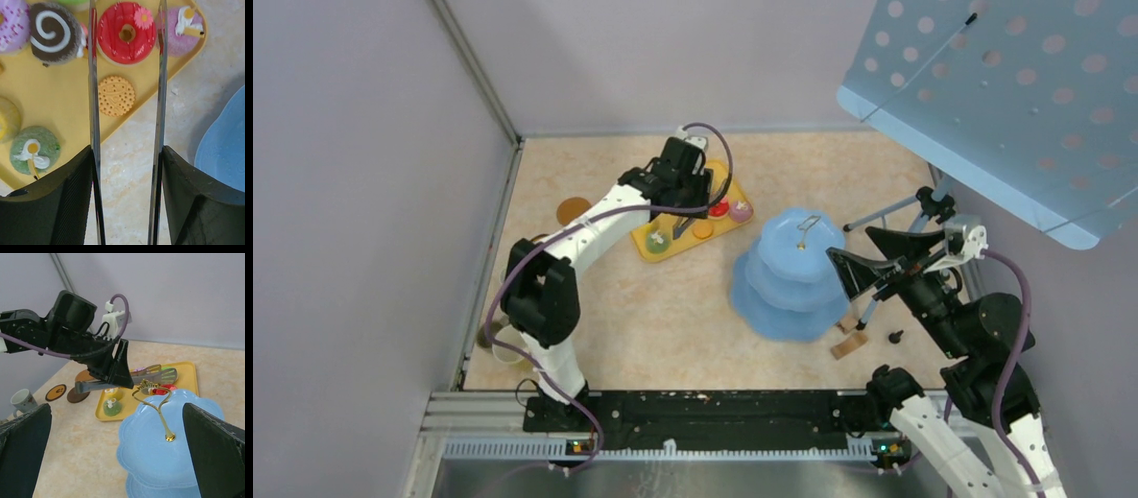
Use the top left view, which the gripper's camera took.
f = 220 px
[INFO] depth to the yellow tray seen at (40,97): 26.1cm
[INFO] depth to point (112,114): 26.3cm
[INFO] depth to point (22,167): 24.4cm
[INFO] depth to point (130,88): 25.9cm
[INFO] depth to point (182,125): 28.9cm
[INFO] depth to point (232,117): 28.0cm
